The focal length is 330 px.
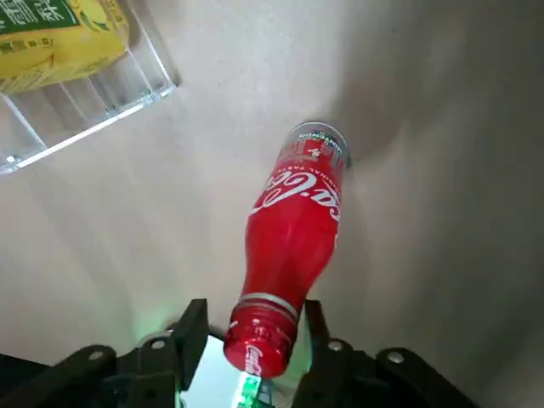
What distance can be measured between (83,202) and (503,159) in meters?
0.411

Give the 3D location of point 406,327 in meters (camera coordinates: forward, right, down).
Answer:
(0.369, 0.150, 0.134)

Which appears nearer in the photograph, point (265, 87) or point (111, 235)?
point (265, 87)

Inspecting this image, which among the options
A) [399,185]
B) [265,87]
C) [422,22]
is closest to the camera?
[422,22]

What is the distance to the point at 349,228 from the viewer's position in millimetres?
310

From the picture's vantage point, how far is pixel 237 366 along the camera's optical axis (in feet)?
0.422

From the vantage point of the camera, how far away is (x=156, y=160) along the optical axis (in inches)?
12.47

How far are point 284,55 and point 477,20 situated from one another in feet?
0.402

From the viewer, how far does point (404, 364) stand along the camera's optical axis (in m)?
0.095

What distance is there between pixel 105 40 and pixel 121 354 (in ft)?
1.764

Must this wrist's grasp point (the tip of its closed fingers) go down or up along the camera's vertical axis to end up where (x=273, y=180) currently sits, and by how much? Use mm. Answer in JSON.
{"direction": "up", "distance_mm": 67}

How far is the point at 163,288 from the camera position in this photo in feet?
1.426

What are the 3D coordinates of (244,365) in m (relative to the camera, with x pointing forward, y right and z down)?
(0.126, -0.011, 0.060)

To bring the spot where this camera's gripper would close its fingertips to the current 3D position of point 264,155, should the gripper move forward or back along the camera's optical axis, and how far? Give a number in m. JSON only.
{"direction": "forward", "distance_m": 0.131}

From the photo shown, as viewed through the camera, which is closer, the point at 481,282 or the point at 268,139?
the point at 268,139

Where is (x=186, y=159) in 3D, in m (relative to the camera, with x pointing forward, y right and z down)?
(0.308, -0.081, -0.046)

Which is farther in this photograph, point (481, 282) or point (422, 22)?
point (481, 282)

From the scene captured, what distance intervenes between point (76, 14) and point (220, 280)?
0.289 meters

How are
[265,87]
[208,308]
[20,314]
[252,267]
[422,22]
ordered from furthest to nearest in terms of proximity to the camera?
1. [20,314]
2. [208,308]
3. [265,87]
4. [422,22]
5. [252,267]

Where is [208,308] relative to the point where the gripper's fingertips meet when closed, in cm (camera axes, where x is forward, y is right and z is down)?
(28.0, -7.8, 8.1)

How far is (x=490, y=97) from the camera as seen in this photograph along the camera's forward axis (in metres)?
0.221

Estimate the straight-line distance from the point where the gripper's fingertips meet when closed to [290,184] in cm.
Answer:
7.1

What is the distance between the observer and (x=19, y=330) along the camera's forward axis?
24.28 inches

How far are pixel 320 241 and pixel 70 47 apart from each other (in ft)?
0.621

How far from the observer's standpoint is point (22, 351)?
675 mm

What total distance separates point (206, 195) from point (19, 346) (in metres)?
0.630

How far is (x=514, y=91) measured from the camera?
0.709ft
